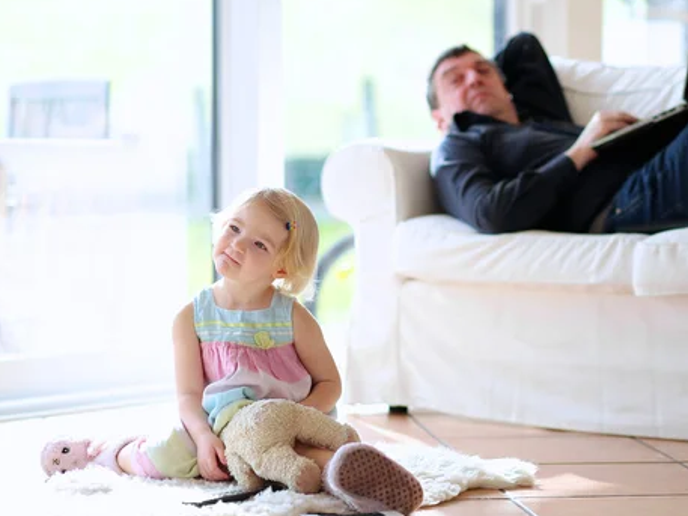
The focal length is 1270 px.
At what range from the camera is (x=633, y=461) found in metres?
2.46

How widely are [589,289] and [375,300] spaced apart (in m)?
0.56

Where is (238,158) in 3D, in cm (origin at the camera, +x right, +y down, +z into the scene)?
(-31, -29, 372)

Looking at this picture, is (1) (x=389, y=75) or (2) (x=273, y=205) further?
(1) (x=389, y=75)

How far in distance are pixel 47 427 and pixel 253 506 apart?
3.50 ft

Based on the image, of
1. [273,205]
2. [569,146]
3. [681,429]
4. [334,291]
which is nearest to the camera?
[273,205]

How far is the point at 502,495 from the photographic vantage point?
2152 mm

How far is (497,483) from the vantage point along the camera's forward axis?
7.22 feet

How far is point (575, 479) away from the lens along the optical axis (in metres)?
2.29

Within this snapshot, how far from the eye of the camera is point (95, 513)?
190cm

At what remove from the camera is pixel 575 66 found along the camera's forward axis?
11.7 ft

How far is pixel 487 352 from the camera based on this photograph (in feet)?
9.48

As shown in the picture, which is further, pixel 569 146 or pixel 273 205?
pixel 569 146

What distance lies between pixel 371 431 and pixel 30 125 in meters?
1.21

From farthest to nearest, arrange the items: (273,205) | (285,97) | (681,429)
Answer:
(285,97), (681,429), (273,205)

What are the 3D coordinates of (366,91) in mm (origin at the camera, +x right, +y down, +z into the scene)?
(80, -596, 4553)

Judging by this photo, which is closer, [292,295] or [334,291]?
[292,295]

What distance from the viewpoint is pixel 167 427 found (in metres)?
2.23

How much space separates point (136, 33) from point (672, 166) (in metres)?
1.53

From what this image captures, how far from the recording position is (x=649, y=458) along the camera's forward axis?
8.17 feet

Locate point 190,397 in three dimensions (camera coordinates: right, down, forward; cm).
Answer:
(-27, 24, 221)

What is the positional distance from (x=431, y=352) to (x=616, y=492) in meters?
0.87

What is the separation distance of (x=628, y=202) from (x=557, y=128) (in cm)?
48
